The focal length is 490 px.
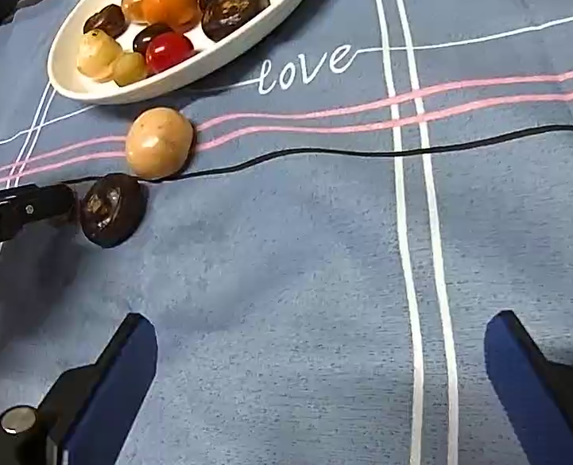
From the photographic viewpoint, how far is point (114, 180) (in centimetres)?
27.3

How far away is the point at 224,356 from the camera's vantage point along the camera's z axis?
21.2 centimetres

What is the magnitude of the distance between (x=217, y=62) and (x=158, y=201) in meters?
0.092

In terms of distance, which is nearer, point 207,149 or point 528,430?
point 528,430

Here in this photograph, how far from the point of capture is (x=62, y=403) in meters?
0.083

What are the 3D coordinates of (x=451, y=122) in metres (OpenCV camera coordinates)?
(0.078, -0.051, 0.218)

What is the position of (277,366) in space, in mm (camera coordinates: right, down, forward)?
(-4, 56, 200)

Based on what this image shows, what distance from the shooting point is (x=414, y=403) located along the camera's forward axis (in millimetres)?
171

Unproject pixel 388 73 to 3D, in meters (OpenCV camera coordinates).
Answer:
(0.054, -0.085, 0.249)

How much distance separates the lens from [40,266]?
0.970 feet

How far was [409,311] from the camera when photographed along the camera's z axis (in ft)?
0.615

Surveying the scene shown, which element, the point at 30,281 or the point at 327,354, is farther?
the point at 30,281

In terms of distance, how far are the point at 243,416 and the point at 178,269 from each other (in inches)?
3.43

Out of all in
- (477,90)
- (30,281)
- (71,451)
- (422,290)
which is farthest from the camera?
(30,281)

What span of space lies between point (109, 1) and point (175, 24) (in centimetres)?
13.5

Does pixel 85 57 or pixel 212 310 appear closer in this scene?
pixel 212 310

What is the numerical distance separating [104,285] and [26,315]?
6.9cm

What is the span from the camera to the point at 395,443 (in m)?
0.166

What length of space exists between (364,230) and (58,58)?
0.315 meters

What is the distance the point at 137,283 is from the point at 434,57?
200 millimetres

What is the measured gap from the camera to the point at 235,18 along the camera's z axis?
0.295m

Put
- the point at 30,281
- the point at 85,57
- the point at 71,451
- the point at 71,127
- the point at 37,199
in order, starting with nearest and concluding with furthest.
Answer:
the point at 71,451, the point at 37,199, the point at 30,281, the point at 85,57, the point at 71,127

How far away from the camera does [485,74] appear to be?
0.222 meters
